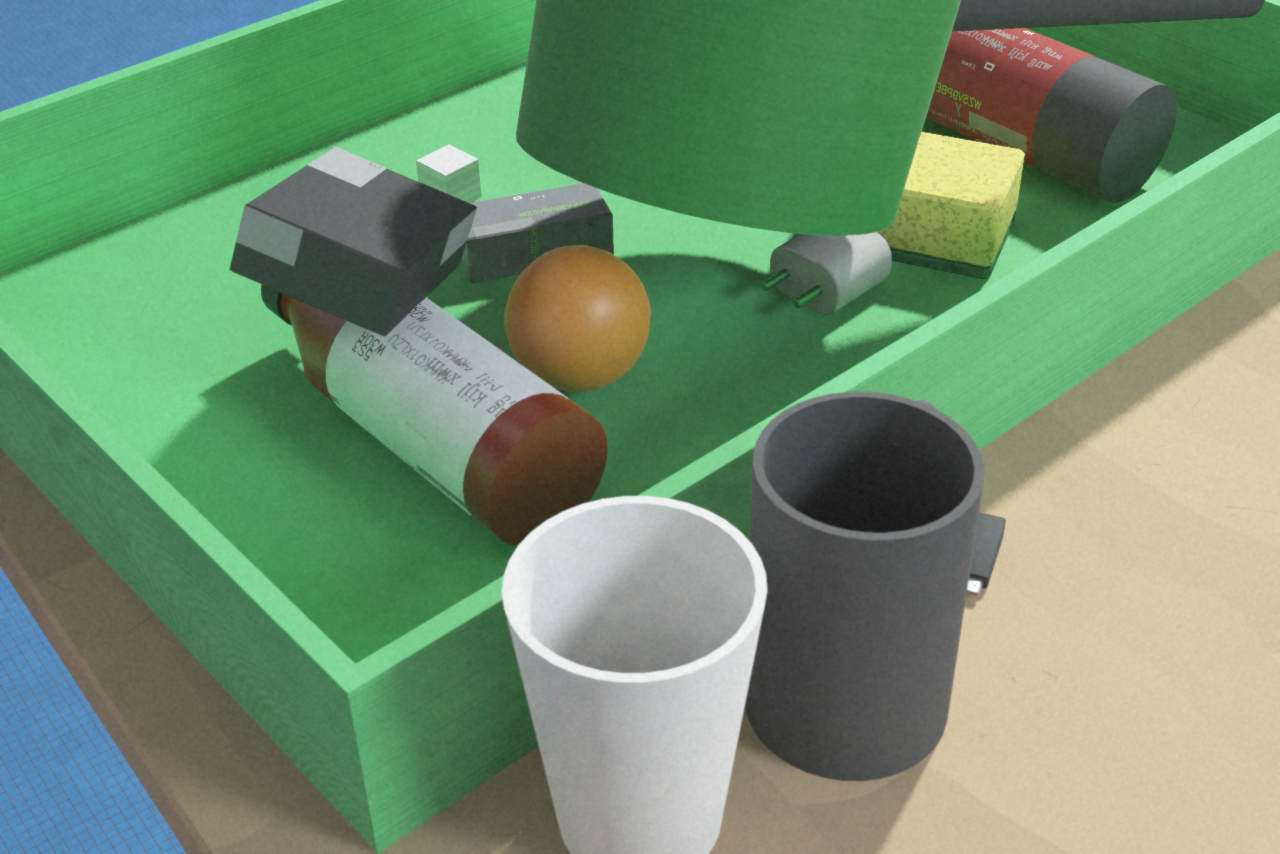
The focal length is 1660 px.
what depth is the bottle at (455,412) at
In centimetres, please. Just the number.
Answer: 60.9
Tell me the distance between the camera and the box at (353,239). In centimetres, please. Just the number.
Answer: 62.2
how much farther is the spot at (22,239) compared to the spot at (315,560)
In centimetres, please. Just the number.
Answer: 15.7
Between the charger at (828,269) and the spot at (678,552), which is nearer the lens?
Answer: spot at (678,552)
